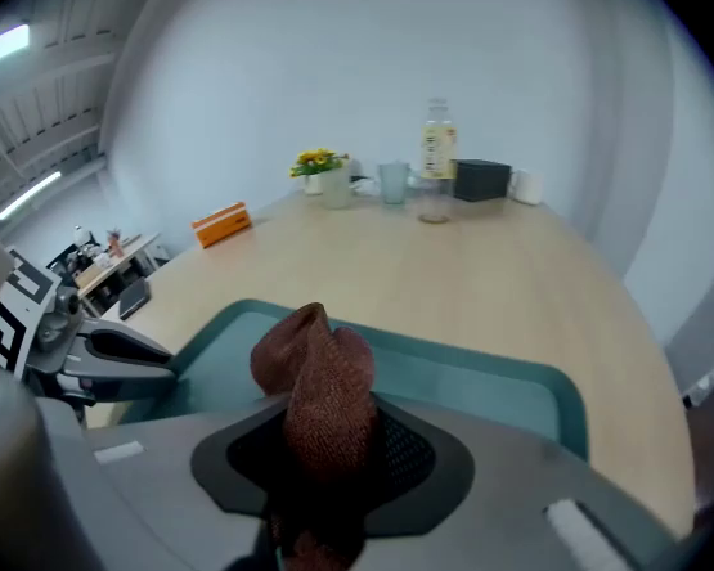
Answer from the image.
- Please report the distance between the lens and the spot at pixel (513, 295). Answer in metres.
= 0.189
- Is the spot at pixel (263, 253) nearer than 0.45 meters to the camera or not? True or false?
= True.
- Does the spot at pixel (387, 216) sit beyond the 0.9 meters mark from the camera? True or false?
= False.
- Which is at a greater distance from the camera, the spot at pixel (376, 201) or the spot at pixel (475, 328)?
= spot at pixel (376, 201)
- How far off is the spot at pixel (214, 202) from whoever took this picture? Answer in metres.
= 1.123
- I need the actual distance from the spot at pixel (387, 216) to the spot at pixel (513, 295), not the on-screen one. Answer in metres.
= 0.295
